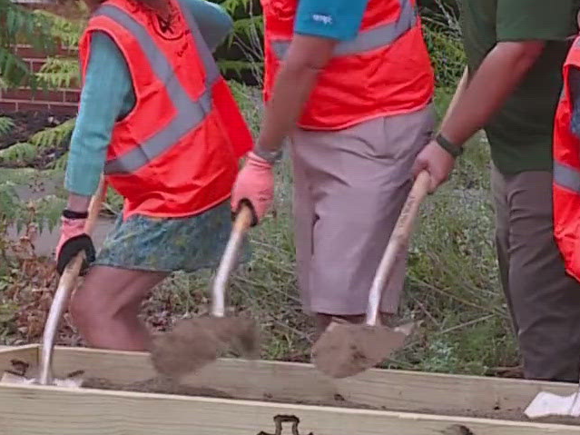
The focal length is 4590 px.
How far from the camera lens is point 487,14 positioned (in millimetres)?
13006

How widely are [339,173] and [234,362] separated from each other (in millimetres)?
687

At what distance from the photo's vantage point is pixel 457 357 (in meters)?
15.8

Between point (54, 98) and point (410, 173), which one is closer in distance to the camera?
point (410, 173)

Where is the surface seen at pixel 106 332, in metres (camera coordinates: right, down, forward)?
(-0.54, 0.34, 13.68)

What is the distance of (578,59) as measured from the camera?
11.9m

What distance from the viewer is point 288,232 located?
17.2 metres

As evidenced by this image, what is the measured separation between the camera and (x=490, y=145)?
13.2m

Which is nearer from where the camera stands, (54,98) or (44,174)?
(44,174)

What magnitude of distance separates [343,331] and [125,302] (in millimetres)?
1396

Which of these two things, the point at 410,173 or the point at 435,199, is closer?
the point at 410,173

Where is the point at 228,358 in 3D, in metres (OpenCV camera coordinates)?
(-0.18, 0.42, 13.59)

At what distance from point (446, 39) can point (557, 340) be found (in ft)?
22.0

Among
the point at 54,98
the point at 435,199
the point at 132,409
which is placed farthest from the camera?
the point at 54,98

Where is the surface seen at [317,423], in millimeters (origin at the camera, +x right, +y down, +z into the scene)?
(69, 525, 11708)

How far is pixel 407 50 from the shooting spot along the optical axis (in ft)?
43.7

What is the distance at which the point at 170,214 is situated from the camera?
43.7 feet

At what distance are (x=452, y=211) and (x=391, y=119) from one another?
3.69 metres

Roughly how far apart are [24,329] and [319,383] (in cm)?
431

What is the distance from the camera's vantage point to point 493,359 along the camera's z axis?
629 inches

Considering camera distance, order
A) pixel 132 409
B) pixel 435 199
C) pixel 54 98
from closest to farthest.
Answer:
pixel 132 409 < pixel 435 199 < pixel 54 98

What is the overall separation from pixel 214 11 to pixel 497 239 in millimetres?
1314

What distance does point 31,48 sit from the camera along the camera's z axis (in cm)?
2632
